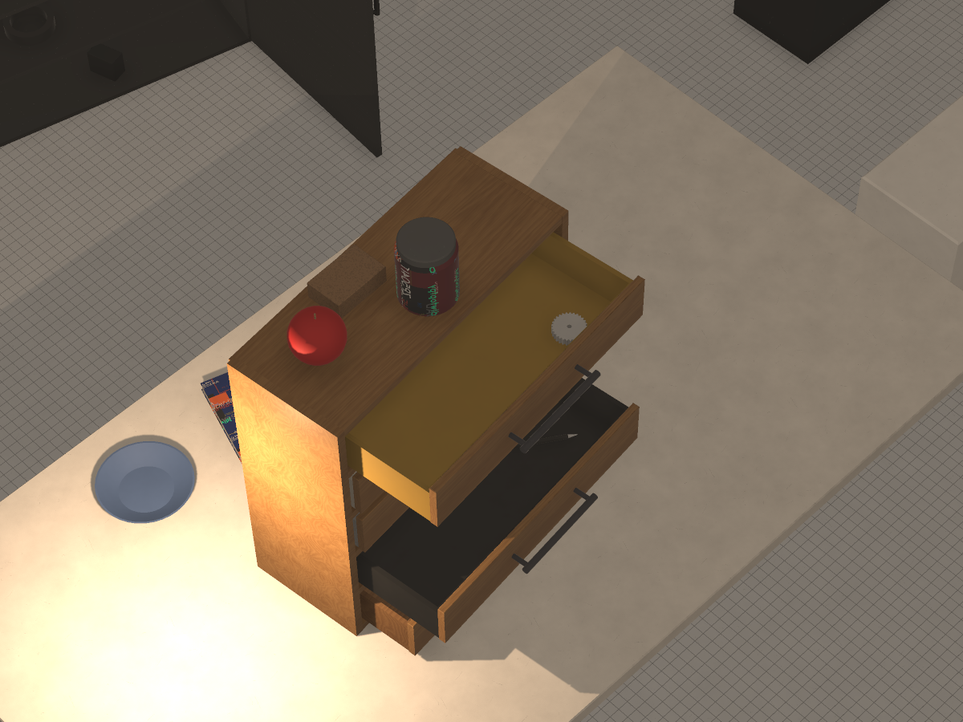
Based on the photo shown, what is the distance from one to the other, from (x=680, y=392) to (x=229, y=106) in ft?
5.298

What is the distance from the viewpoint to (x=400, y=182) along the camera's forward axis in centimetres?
519.5

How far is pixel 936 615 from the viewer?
4561 mm

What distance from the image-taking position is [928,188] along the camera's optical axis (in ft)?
15.813

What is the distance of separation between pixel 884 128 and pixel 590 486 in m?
1.724

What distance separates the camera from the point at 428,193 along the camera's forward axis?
366.3cm

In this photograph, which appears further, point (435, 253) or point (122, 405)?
point (122, 405)

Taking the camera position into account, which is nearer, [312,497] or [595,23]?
[312,497]

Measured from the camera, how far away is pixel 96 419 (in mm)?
4844

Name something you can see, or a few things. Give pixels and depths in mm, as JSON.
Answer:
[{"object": "gear", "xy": [567, 327], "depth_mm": 3630}, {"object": "jar", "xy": [427, 266], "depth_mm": 3439}]

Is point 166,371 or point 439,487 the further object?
point 166,371

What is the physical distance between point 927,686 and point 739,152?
998 millimetres

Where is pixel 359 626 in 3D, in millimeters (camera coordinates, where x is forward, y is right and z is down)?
(3811, -183, 400)

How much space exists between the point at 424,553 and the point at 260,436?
1.149ft

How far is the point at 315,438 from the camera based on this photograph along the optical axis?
11.326ft

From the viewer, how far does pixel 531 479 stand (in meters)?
3.846

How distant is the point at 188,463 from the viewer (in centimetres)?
398.4

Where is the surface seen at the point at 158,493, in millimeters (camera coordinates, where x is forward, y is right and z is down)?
(3975, -506, 208)
